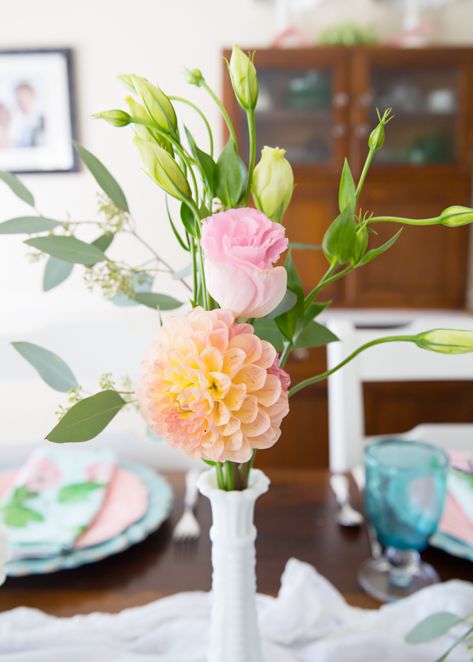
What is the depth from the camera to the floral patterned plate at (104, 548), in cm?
63.4
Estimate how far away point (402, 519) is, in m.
0.591
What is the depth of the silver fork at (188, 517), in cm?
70.5
